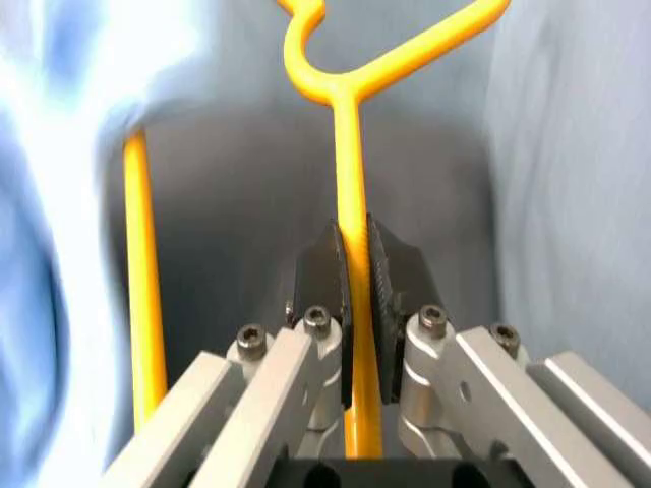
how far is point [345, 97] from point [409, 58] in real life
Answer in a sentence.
That's roughly 0.034 meters.

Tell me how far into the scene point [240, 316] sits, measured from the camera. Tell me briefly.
Approximately 0.258 meters.

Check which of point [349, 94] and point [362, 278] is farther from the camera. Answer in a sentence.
My answer is point [349, 94].

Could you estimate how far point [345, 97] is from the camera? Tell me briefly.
Close to 0.152 meters.

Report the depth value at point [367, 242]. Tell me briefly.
Looks like 0.130 meters.

